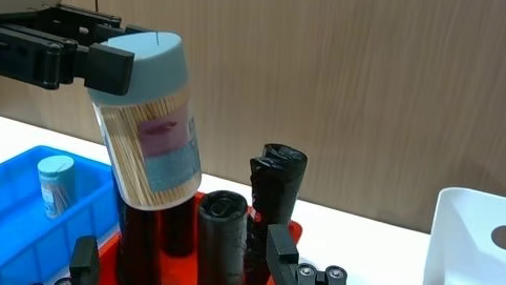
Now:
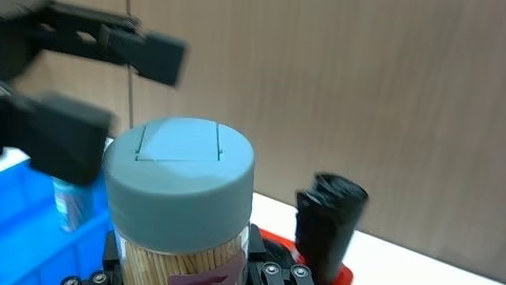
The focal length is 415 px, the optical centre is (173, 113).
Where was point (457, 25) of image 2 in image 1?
[373, 21]
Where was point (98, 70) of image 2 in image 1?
hidden
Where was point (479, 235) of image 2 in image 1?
[405, 194]
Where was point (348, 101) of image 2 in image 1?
[293, 89]
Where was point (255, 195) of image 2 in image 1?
[221, 179]
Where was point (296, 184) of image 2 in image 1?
hidden
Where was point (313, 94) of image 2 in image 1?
[264, 85]
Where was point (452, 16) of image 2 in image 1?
[369, 13]
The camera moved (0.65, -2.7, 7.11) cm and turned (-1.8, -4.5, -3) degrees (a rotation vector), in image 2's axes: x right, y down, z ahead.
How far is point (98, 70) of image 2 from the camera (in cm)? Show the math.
In image 1: hidden, so can't triangulate
Depth ≈ 74.6 cm
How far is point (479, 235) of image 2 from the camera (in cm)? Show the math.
In image 1: (405, 194)
Lens distortion: small
Corrected for the turn = (405, 194) rotated by (1.8, 4.5, 3) degrees = (444, 198)
Shift in y = 198 - 235 = -37 px
Pixels from centre = 198 - 113 = 85 px
Depth = (focal length · move down - pixels from centre · move ahead) / shift = (415 · (-2.7) - 85 · 7.11) / (-37) = (-1120.5 - 604.35) / (-37) = -1724.85 / (-37) = 46.6 cm
